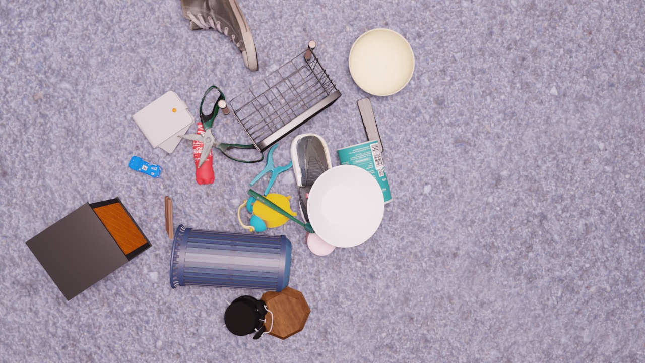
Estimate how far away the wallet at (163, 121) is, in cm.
105.4
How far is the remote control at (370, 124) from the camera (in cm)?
110.8
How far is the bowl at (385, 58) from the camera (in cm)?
107.2
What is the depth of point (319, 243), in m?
1.042
